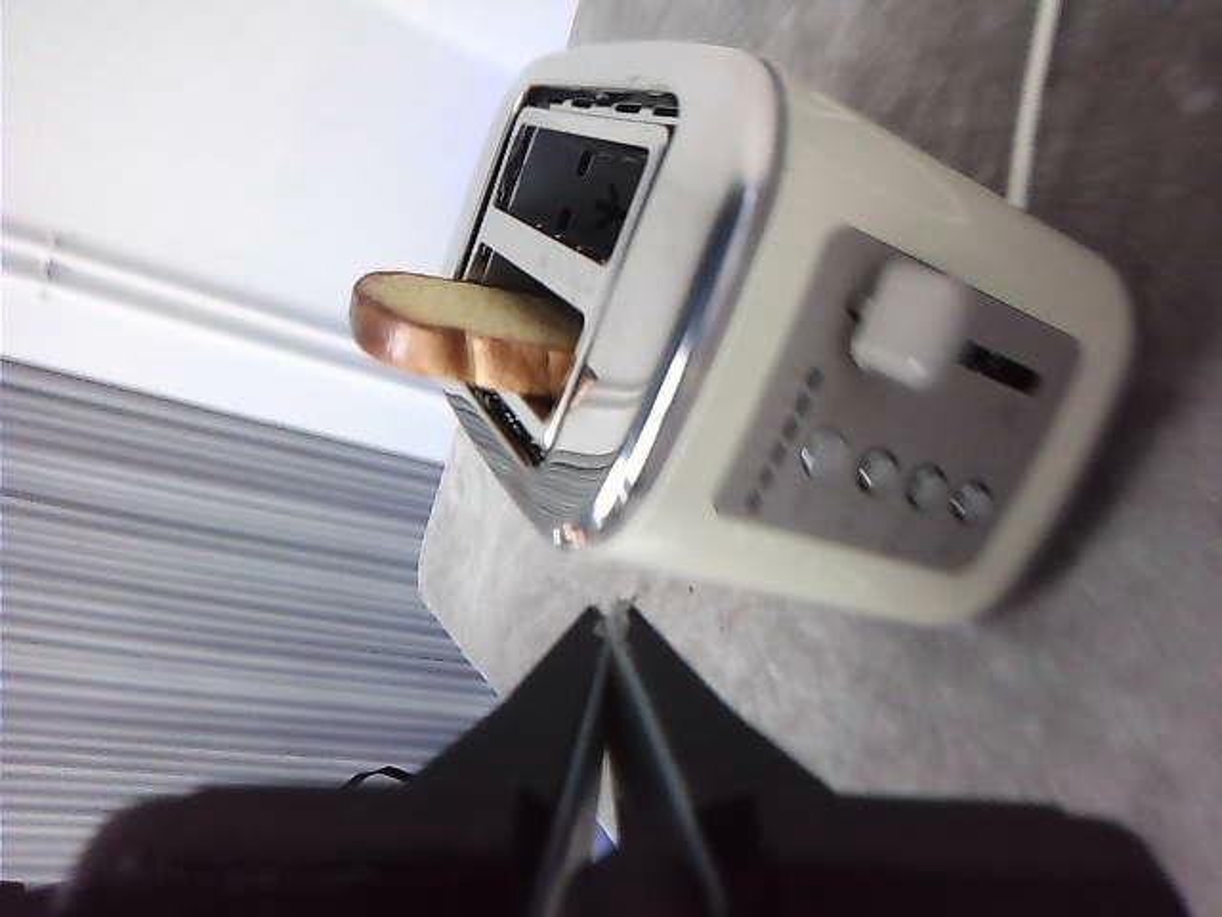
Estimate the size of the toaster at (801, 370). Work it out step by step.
Real size ≈ 28.4 cm
Endpoints: (466, 208), (1065, 499)
Size in the image = √((1065 − 466)² + (499 − 208)²) = 666 px
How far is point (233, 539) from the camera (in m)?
1.546
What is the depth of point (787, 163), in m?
0.218
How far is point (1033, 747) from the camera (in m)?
0.306
